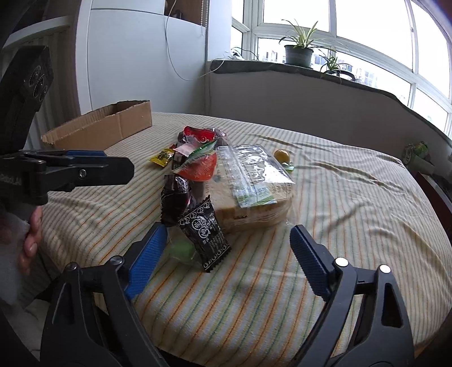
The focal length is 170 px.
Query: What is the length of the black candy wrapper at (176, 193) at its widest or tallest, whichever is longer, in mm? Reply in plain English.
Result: Physically, the black candy wrapper at (176, 193) is about 33 millimeters in length.
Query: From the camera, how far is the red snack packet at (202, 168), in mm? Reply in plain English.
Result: The distance between the camera and the red snack packet at (202, 168) comes out to 131 millimeters.
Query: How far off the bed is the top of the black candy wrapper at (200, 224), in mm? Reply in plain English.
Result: The top of the black candy wrapper at (200, 224) is 38 millimeters above the bed.
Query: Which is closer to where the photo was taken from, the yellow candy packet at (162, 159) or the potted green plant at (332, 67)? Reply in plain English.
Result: For the yellow candy packet at (162, 159) versus the potted green plant at (332, 67), closer to the camera is the yellow candy packet.
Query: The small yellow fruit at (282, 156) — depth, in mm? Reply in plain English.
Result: The distance between the camera and the small yellow fruit at (282, 156) comes out to 235 millimeters.
